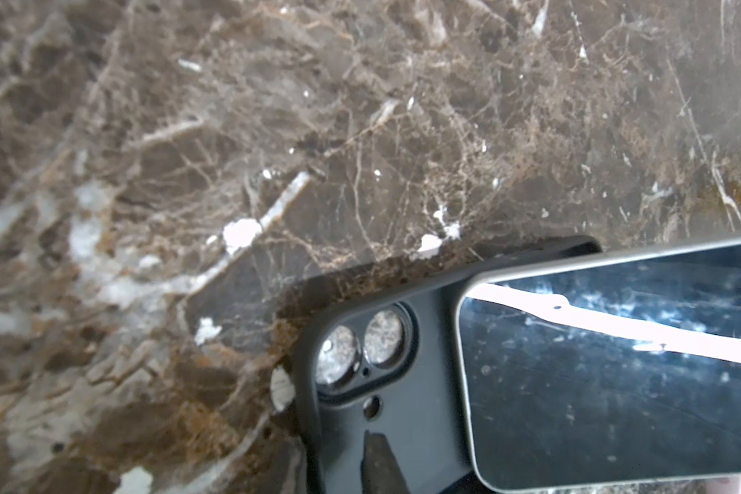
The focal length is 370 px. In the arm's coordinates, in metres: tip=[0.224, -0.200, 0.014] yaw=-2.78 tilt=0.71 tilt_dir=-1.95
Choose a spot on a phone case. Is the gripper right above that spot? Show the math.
Phone case: at (387, 390)
Where the gripper would land: (319, 451)
Offset right in the picture ≈ 0.023 m
Offset up in the picture ≈ 0.012 m
Picture right, in the arm's axes = (cos(yaw), sin(yaw)) = (cos(-2.78), sin(-2.78)) = (-0.935, -0.354)
Picture up, in the arm's axes = (-sin(yaw), cos(yaw)) = (0.354, -0.935)
Move = offset right × picture right + offset up × picture up = 0.023 × (-0.935, -0.354) + 0.012 × (0.354, -0.935) = (-0.017, -0.019) m
Target = tip + move = (0.224, -0.200) + (-0.017, -0.019) = (0.207, -0.219) m
Distance to move = √((-0.017)² + (-0.019)²) = 0.025 m
Lined up (within 0.02 m)? 0.025 ≥ 0.02, so no
